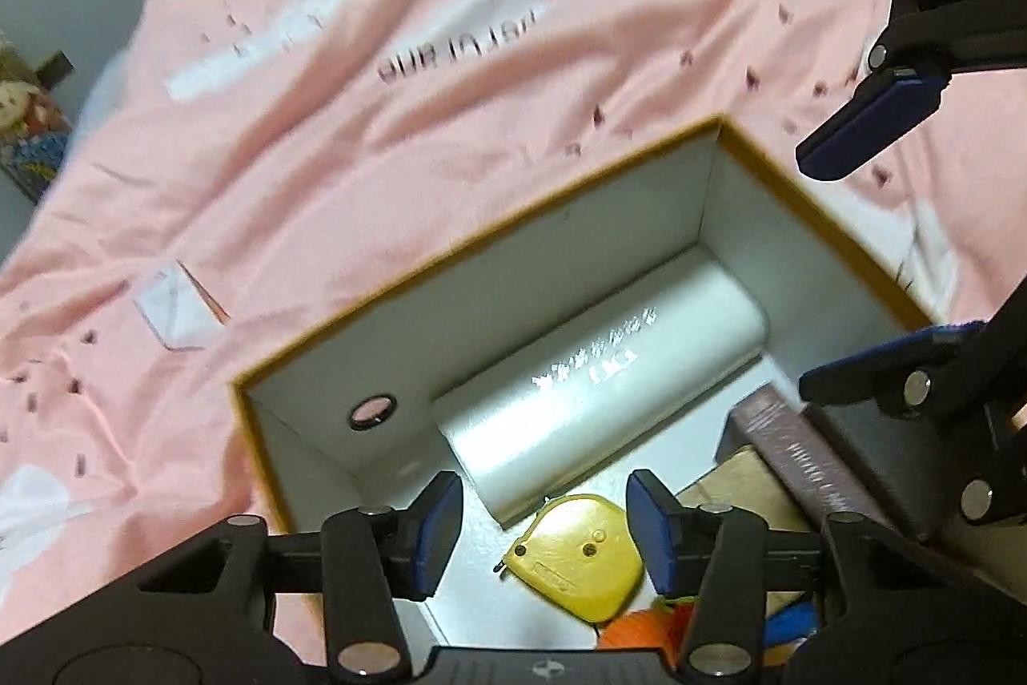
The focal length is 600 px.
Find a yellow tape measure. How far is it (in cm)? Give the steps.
Location: (581, 561)
Edges: (535, 516), (635, 594)
Span in the image = √((635 − 535)² + (594 − 516)²) = 127 px
Physical span ≈ 5.2 cm
Depth = focal length × physical span ÷ span in the image = 600 × 5.2 ÷ 127 = 24.6 cm
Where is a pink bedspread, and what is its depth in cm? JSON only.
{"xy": [383, 126], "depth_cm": 35.5}
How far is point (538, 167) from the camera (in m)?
0.336
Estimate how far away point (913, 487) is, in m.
0.178
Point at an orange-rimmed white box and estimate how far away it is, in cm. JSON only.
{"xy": [496, 280], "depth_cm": 21.5}
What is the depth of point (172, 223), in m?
0.347
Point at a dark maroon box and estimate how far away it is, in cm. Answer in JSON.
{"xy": [793, 448], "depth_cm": 20.5}
